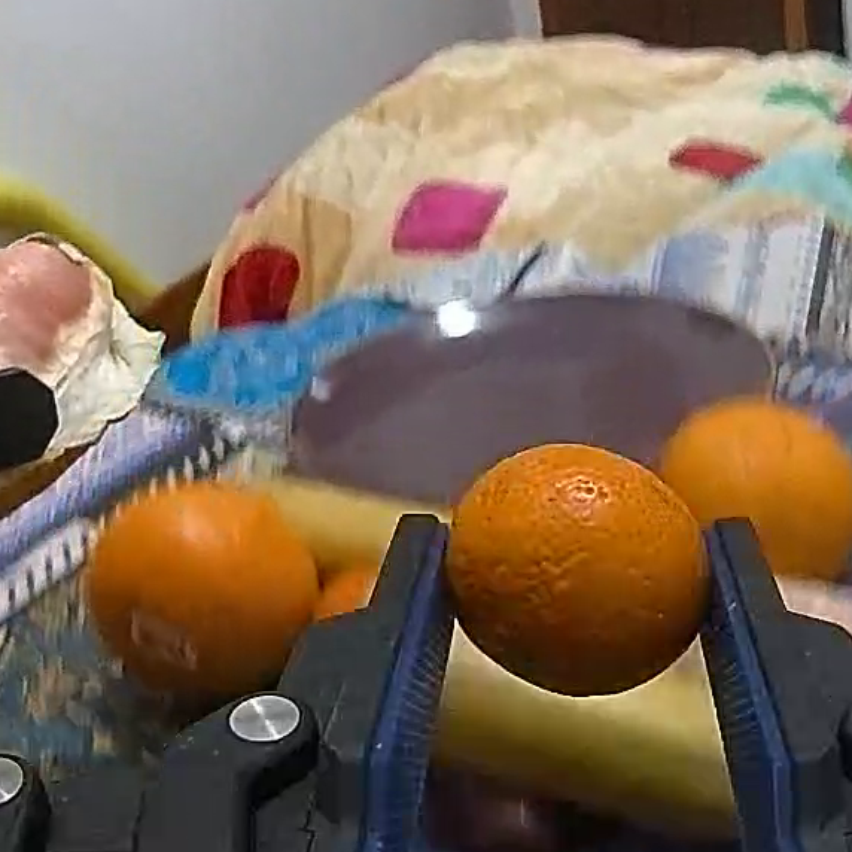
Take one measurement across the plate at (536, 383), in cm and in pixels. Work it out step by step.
Actual size: about 19.6 cm
Edges: (289, 438), (762, 344)
Apparent size = sqrt((762 - 289)^2 + (438 - 344)^2) = 482 px
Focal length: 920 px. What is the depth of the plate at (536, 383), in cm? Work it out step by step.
Distance = focal length * actual size / apparent size = 920 * 19.6 / 482 = 37.4 cm
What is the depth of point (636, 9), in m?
2.77
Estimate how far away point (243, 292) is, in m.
0.83
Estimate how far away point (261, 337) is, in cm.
49.5
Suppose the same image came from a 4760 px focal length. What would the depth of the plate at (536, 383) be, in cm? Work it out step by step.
Distance = focal length * actual size / apparent size = 4760 * 19.6 / 482 = 193.6 cm
